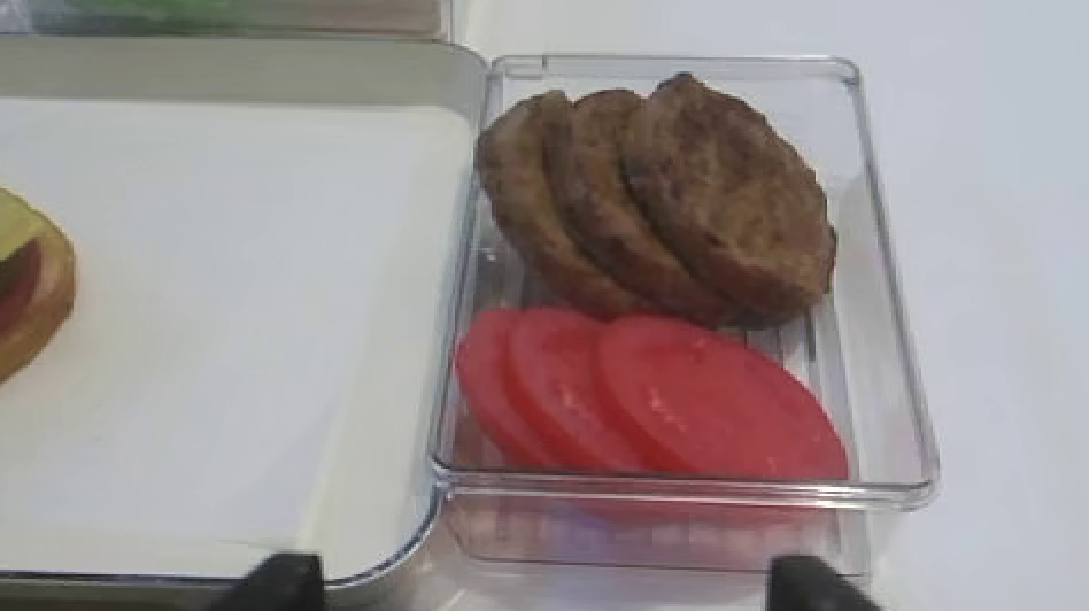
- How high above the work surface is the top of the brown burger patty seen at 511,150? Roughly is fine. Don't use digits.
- six centimetres
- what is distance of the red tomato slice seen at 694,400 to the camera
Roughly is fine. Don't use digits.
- thirty-three centimetres
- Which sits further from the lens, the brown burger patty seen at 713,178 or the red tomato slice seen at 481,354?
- the brown burger patty
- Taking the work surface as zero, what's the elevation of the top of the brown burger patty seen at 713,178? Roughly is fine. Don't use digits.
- six centimetres
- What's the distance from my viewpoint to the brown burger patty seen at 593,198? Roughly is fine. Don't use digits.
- thirty-five centimetres
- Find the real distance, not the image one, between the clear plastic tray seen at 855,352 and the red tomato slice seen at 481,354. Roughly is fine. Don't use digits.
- fourteen centimetres
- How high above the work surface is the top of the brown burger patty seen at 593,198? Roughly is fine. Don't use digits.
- six centimetres
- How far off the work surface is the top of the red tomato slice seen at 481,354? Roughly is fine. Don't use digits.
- five centimetres
